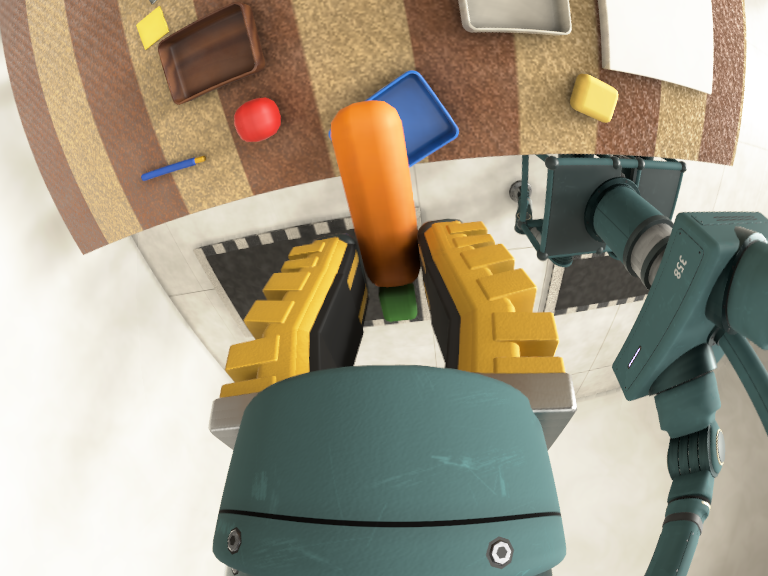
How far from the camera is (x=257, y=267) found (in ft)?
4.629

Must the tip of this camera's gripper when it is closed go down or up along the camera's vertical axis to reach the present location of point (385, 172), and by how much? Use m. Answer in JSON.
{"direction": "up", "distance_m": 0.033}

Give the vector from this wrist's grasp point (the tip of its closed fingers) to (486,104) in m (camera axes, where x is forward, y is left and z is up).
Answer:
(0.191, -0.116, 0.208)

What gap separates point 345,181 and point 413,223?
0.029 m

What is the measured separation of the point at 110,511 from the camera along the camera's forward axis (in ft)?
2.605

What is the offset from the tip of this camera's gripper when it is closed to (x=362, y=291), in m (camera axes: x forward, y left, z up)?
(0.004, 0.011, -0.005)

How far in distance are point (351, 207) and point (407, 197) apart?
2.0 centimetres

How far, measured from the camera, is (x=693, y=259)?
286 mm

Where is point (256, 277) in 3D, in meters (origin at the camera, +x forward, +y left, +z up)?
(1.450, 0.621, 0.051)

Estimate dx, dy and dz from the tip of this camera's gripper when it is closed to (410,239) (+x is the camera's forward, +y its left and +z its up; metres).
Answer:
(-0.003, -0.007, 0.014)

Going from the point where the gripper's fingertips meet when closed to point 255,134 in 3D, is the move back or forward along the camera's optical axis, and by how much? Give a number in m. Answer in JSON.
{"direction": "forward", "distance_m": 0.174}

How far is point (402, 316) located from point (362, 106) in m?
0.085

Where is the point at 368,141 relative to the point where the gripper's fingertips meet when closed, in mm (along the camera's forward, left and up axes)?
(-29, 8, 41)

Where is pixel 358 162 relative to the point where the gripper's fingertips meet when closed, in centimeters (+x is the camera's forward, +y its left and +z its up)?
(-2.4, 1.1, 3.6)

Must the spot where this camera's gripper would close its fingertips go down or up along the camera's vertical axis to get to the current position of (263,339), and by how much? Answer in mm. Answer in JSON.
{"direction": "down", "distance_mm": 18}

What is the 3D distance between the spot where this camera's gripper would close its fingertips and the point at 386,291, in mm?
11

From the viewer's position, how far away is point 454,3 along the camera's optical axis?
233 millimetres

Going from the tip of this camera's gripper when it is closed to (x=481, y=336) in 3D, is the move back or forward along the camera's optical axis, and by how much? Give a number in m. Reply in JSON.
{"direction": "back", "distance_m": 0.049}

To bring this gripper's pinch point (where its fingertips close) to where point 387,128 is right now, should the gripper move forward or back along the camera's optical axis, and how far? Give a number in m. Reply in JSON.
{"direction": "back", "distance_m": 0.031}

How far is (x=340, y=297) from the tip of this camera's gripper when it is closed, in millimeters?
28
